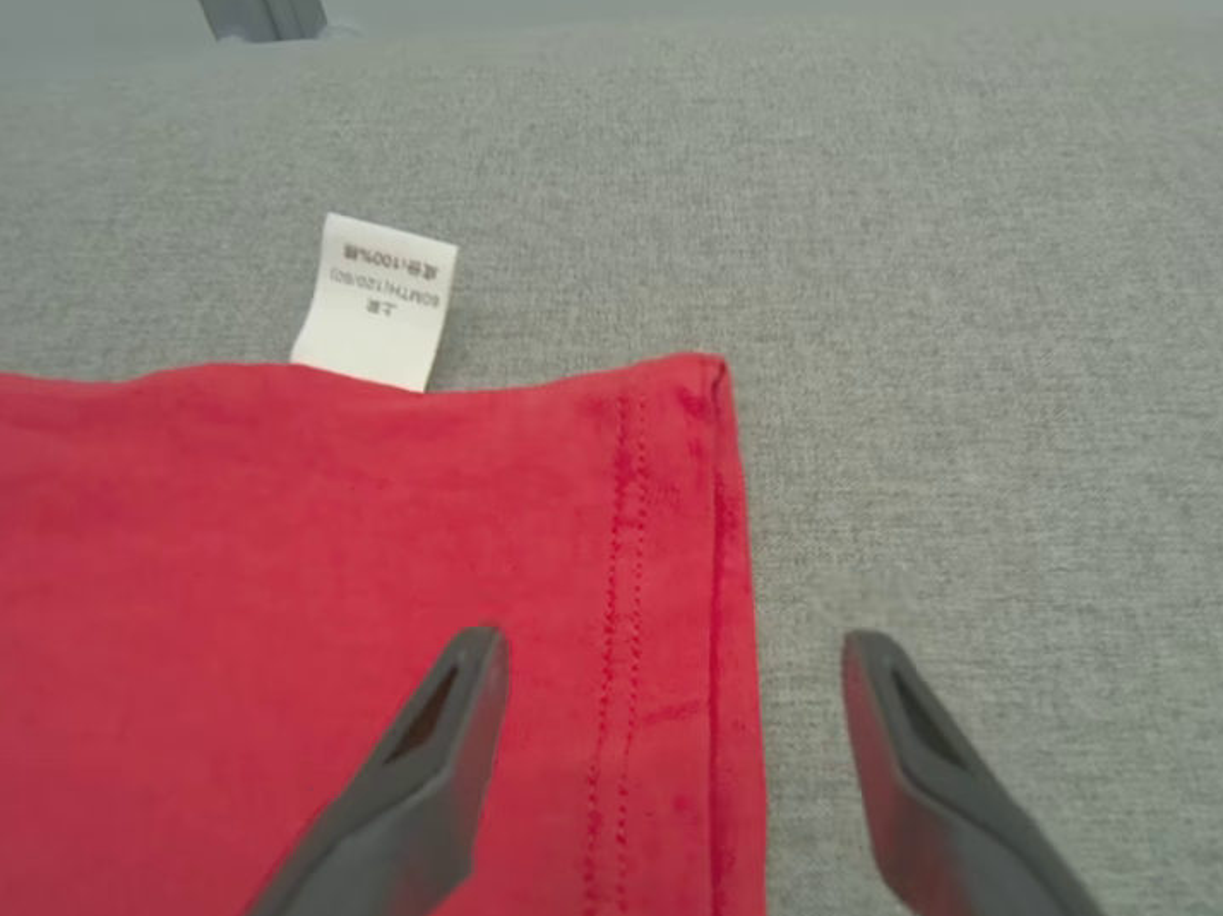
* **breadth of the care label:** 26 millimeters
* **the care label z distance from camera:** 167 millimeters
* **measured distance the red hem to the care label:** 78 millimeters
